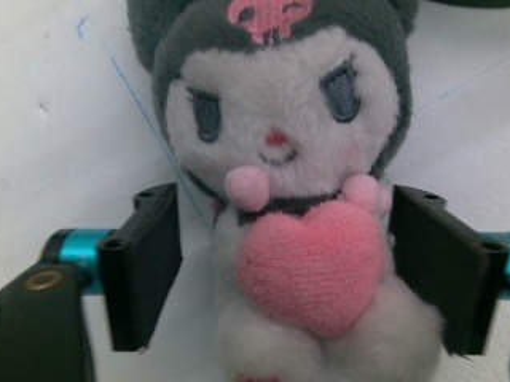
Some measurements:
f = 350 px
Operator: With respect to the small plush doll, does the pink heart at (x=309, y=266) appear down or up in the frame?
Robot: down
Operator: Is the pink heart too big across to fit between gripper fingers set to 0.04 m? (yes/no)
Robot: no
